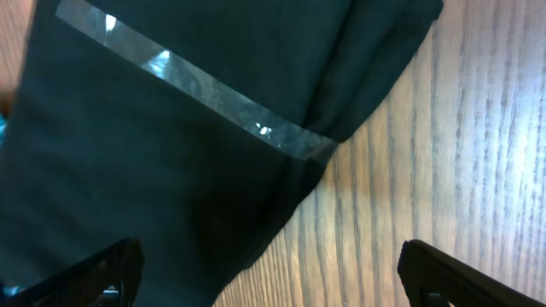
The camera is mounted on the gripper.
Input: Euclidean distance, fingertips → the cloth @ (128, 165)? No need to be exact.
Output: About 4 inches straight-line.
